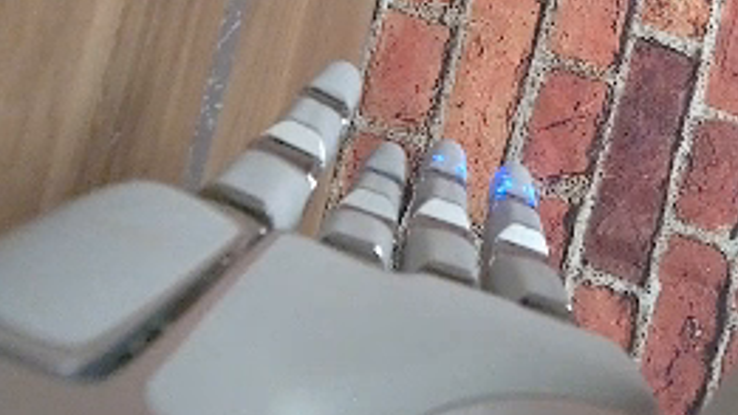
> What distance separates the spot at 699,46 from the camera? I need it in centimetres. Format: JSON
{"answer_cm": 46.9}
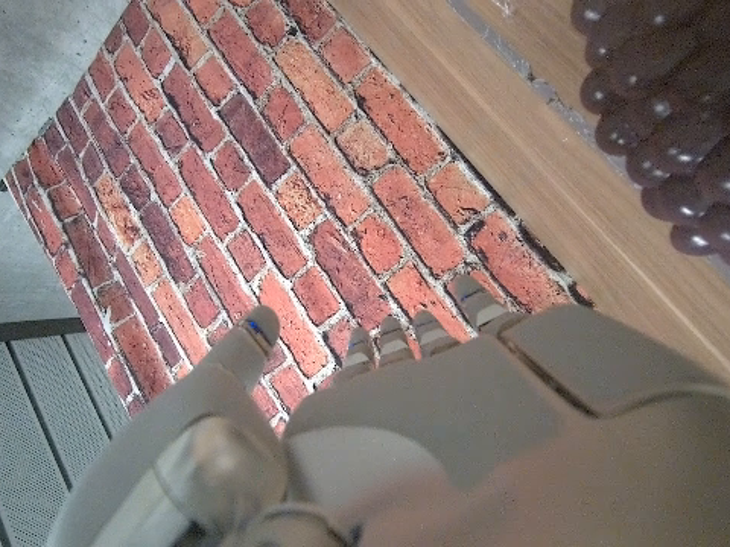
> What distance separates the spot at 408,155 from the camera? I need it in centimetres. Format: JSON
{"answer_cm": 55.0}
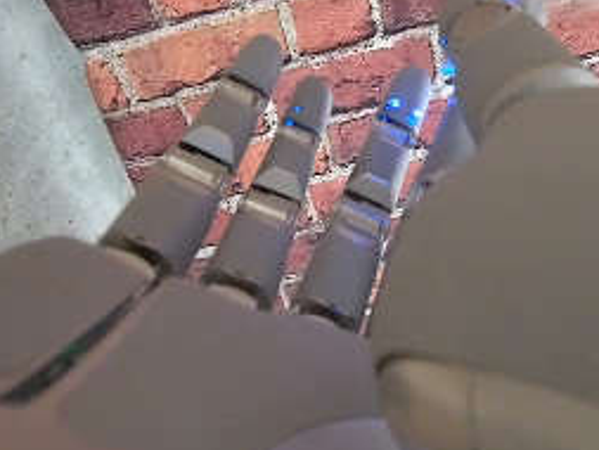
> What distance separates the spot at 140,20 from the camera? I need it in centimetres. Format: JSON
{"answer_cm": 58.2}
